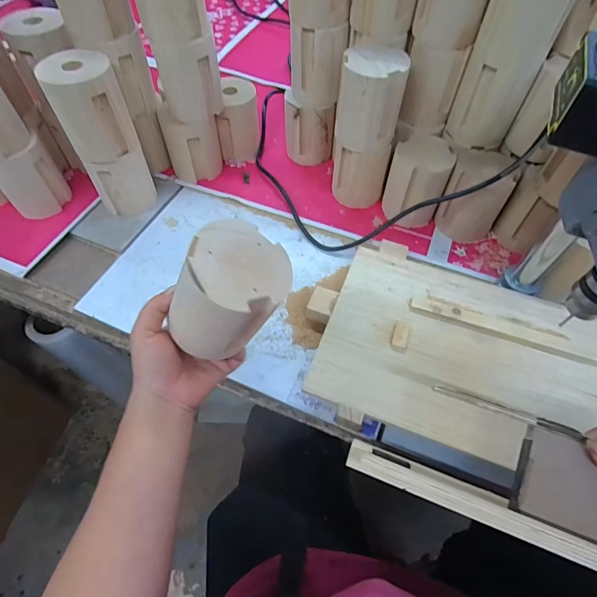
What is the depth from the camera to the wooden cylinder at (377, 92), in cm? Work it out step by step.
Edges: (377, 45), (364, 151)
True span across the view ≈ 13.4 cm
Span in the image = sqrt((377 - 364)^2 + (151 - 45)^2) = 107 px
Focal length ≈ 380 px
Distance = focal length * true span / span in the image = 380 * 13.4 / 107 = 47.6 cm
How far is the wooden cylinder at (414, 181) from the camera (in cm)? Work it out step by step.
Edges: (434, 135), (398, 225)
True span across the view ≈ 13.5 cm
Span in the image = sqrt((434 - 398)^2 + (225 - 135)^2) = 97 px
Distance = focal length * true span / span in the image = 380 * 13.5 / 97 = 52.9 cm
